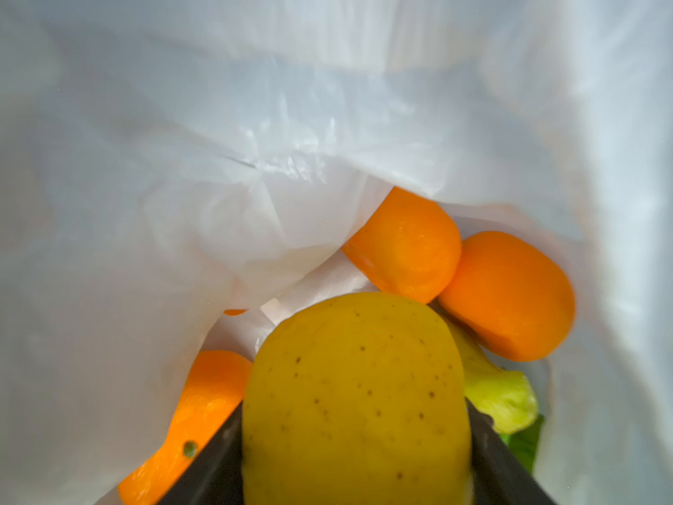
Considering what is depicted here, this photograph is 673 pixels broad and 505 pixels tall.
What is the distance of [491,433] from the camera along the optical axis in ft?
0.269

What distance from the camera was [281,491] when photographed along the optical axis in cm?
7.0

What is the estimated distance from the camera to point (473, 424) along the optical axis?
89 mm

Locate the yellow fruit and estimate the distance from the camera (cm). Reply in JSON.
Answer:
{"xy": [356, 398], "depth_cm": 7.2}

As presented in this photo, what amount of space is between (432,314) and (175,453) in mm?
138

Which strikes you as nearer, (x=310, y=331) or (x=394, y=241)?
(x=310, y=331)

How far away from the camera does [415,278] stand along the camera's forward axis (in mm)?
147

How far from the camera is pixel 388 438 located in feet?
0.225

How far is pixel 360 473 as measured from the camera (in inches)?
2.60

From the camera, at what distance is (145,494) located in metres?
0.147

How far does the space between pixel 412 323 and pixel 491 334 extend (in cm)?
10.3

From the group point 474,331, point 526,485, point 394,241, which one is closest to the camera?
point 526,485

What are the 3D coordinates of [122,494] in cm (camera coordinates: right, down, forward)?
(-9.7, 10.4, 14.9)

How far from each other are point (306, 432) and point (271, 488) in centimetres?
1.3

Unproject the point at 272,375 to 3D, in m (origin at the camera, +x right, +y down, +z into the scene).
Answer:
(-0.017, 0.030, 0.083)

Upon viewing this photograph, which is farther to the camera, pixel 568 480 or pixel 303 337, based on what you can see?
pixel 568 480

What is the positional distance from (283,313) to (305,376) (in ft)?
0.414

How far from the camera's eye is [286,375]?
81 millimetres
